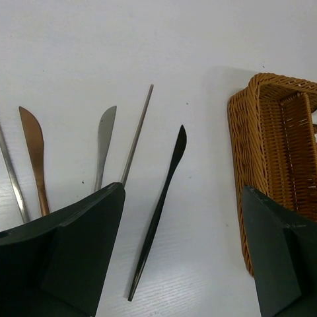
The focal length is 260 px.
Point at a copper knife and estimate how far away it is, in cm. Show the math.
Location: (36, 155)
Endpoints: (28, 110), (49, 208)
Size in pixels = √((49 - 28)² + (208 - 110)²) = 100 px
Real size ≈ 9.7 cm
Depth = focal length × real size / size in pixels = 260 × 9.7 / 100 = 25.2 cm
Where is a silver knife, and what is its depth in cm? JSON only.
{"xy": [104, 142], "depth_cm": 28.1}
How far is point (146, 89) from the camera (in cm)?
31.9
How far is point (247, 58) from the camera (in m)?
0.428
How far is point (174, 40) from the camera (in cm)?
35.3
